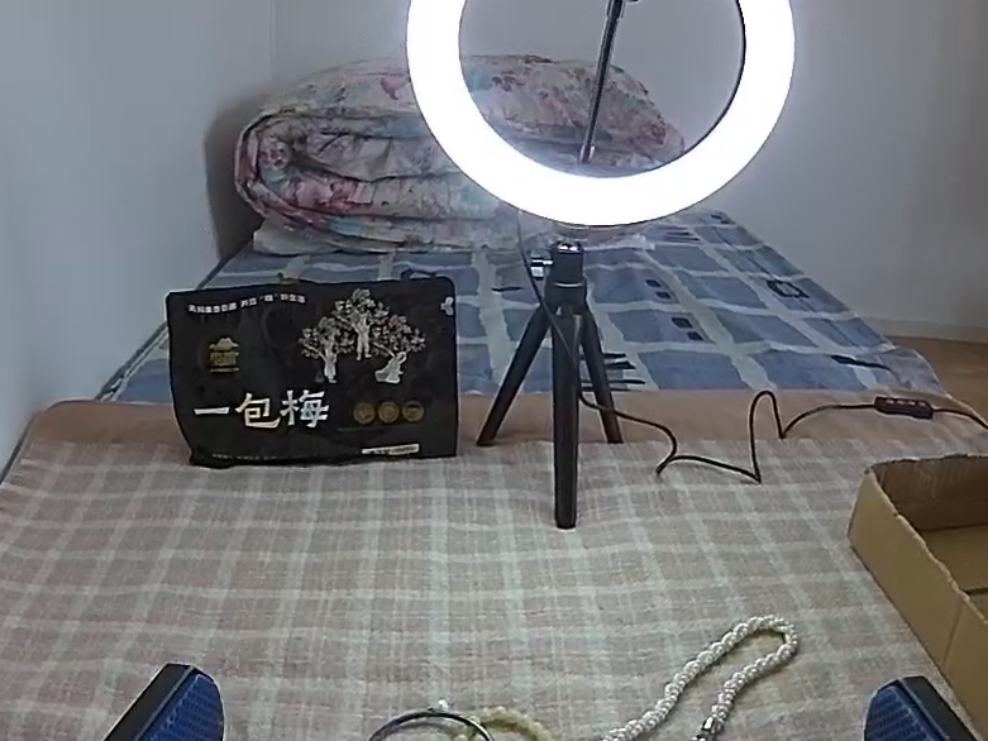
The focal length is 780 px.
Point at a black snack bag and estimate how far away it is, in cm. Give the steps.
Pixel: (277, 373)
Edge pixels: (310, 283), (317, 461)
Apparent span = sqrt((317 - 310)**2 + (461 - 283)**2) = 178 px
Actual span ~ 14.4 cm
Distance from the camera = focal length * actual span / apparent span = 780 * 14.4 / 178 = 63.1 cm
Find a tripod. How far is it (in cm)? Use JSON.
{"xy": [558, 321], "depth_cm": 57.2}
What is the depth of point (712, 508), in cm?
59.9
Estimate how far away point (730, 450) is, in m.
0.681
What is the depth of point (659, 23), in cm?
155.5
